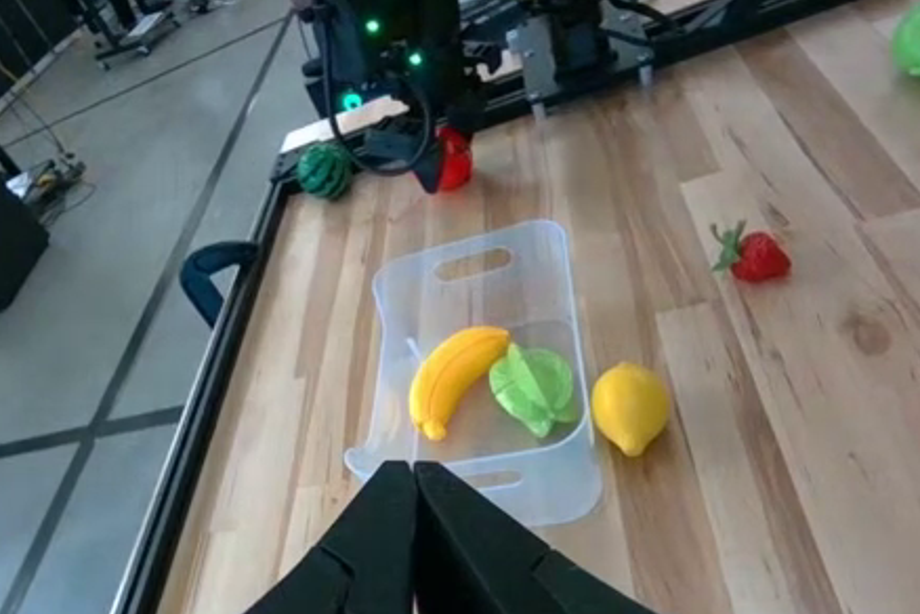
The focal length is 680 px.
Suppose the image is mirrored so that its top and bottom trade places. Is the lemon then on the left or right side?

right

Would the striped toy watermelon take up more of the picture if it were relocated to the yellow banana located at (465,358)'s position?

yes

If the lemon is dragged toward the yellow banana, which side of the lemon trails, left or right?

right

Suppose a depth-based mist overlay is applied to the picture. Which of the striped toy watermelon or the yellow banana would be hidden less by the mist?

the yellow banana

If we want the yellow banana and the striped toy watermelon less likely to touch, which way should the yellow banana be nudged sideways in the picture, left or right?

right

